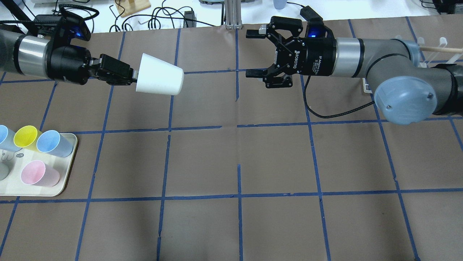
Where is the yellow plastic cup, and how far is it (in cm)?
(26, 137), 85.7 cm
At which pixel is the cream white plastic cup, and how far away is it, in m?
(5, 166), 0.855 m
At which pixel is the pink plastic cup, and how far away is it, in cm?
(36, 173), 81.3 cm
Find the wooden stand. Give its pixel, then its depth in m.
(130, 7), 1.258 m
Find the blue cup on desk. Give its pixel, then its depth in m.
(279, 4), 1.187 m
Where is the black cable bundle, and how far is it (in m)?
(163, 8), 1.247 m
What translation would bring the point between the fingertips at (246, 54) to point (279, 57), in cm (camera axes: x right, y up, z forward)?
6.5, -1.0, -1.6
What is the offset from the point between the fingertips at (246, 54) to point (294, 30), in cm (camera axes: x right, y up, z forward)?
8.5, 2.6, -6.2
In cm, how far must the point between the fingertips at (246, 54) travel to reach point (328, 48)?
15.9
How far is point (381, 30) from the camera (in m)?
1.028
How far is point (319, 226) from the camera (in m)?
0.739
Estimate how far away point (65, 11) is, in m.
0.460
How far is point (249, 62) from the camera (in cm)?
99.5
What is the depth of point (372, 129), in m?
0.855
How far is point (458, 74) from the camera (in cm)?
39.1
